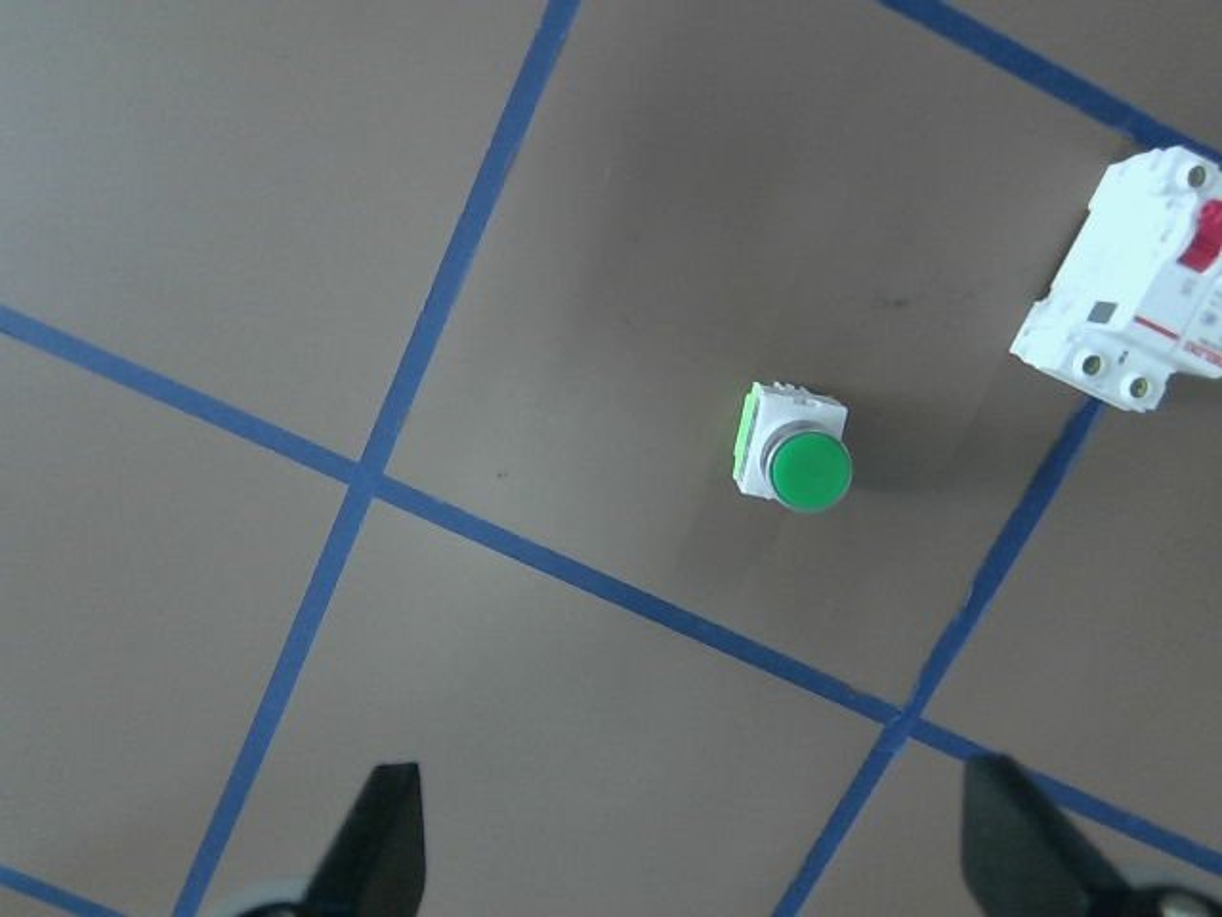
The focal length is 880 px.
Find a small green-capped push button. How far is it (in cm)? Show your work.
Position in the image: (812, 467)
Edges: (770, 471), (850, 471)
Span in pixels = 850 - 770 = 80 px
Real span: about 2.6 cm
Depth = focal length * real span / span in pixels = 880 * 2.6 / 80 = 28.6 cm
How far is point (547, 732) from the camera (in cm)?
37.6
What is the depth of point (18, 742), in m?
0.38
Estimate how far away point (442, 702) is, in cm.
37.4
